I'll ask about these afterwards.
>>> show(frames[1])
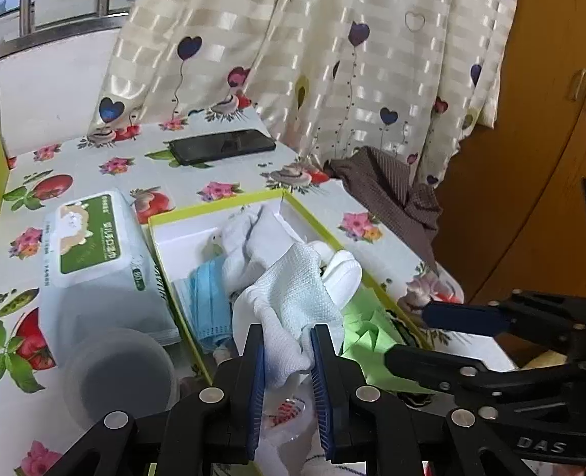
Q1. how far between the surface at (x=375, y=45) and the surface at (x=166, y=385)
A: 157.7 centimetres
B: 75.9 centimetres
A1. B

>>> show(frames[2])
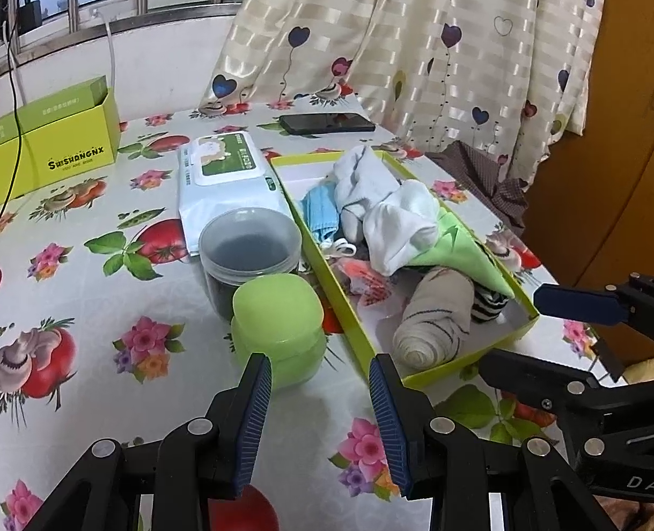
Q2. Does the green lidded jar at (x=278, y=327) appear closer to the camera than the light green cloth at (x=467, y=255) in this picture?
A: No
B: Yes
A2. B

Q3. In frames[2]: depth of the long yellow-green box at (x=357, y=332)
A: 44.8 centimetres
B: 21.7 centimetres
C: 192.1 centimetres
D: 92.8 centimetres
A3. B

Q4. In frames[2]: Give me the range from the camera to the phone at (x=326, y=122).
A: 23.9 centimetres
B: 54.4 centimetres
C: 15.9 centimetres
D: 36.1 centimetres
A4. B

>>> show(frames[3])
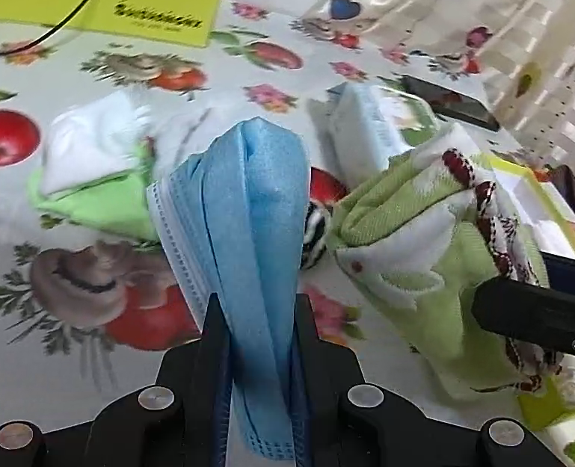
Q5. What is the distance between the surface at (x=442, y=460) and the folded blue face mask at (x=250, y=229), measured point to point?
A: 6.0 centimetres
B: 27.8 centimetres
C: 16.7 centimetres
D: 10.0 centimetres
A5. A

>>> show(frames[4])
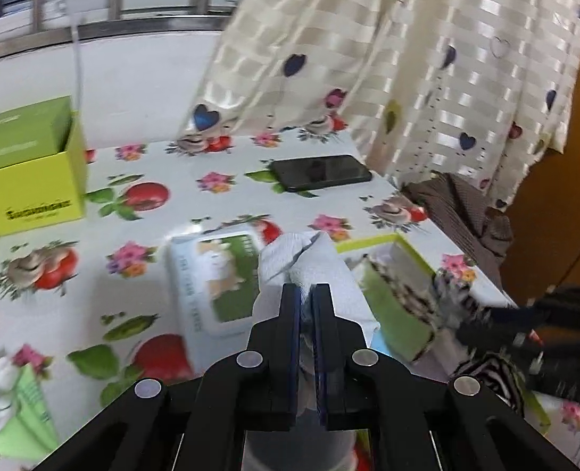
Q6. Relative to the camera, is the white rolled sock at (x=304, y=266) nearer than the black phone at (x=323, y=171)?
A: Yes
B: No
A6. A

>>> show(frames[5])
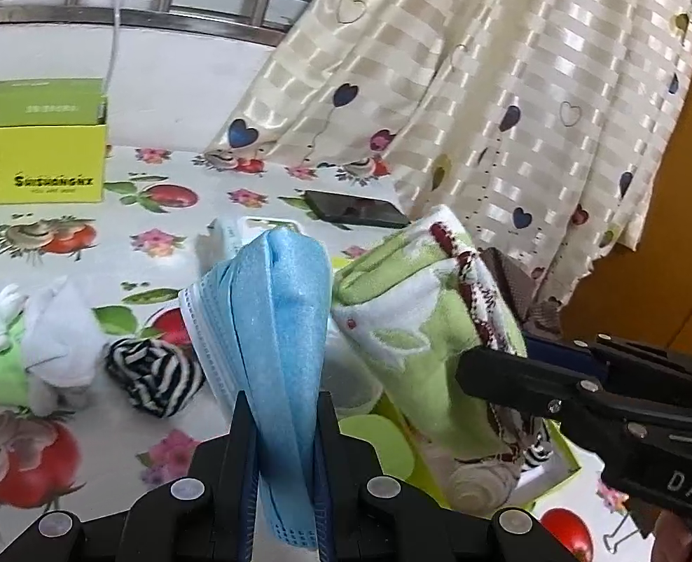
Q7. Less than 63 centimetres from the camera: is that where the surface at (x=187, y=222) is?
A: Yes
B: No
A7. A

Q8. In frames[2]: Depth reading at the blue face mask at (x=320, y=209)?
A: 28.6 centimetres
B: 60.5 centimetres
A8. A

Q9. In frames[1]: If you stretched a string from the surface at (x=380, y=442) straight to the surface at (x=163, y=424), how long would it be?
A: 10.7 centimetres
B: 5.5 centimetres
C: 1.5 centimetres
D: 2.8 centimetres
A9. B

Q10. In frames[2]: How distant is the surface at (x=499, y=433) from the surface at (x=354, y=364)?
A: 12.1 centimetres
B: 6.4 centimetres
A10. A

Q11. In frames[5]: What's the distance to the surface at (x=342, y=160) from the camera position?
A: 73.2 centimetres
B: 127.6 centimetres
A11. A

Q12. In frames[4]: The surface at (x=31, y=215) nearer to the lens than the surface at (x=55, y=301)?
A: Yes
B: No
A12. B

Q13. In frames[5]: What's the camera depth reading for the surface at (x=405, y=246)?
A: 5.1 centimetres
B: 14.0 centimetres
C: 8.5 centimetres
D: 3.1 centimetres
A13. B

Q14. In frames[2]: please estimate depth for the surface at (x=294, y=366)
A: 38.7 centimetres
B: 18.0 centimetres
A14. B

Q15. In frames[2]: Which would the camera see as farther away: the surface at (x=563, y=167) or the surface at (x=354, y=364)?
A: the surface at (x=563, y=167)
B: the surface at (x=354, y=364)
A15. A

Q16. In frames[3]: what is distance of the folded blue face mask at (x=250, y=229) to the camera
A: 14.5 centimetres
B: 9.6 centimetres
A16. B

